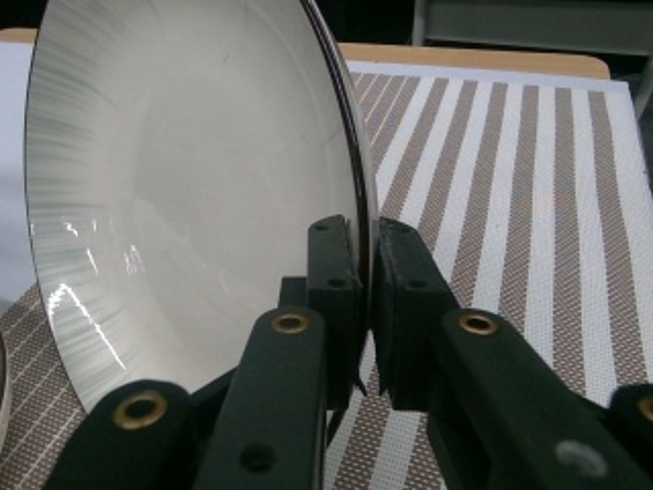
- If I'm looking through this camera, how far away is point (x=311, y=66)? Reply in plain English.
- It's roughly 10.3 cm from the lens.
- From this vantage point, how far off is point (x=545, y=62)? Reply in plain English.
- The depth is 41.4 cm.
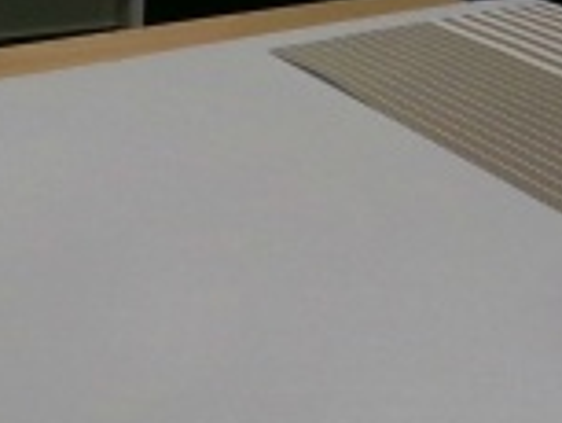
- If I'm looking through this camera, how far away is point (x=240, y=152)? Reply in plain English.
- It's roughly 40.7 cm from the lens.
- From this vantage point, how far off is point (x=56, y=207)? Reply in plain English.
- The depth is 33.8 cm.
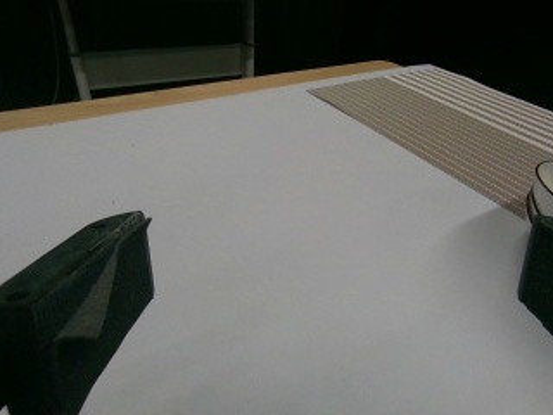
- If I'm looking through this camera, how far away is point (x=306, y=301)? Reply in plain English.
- It's roughly 22.4 cm from the lens.
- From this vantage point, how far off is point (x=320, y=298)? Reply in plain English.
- The depth is 22.7 cm.
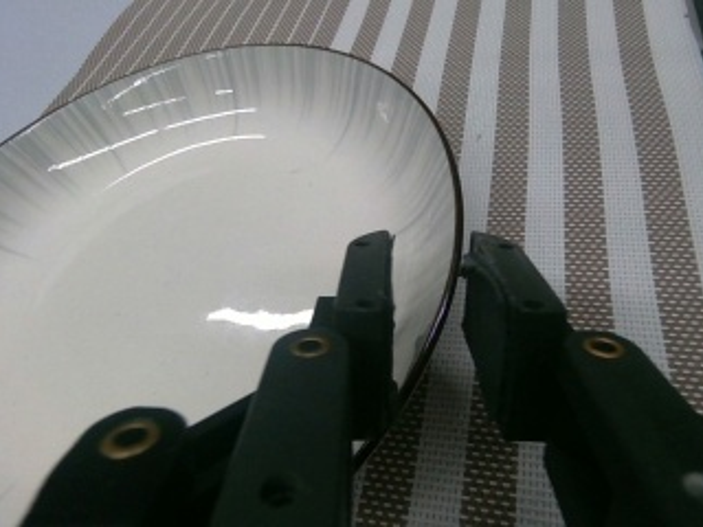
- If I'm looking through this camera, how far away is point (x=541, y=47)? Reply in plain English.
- It's roughly 18.4 cm from the lens.
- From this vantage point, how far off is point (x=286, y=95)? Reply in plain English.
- The depth is 17.2 cm.
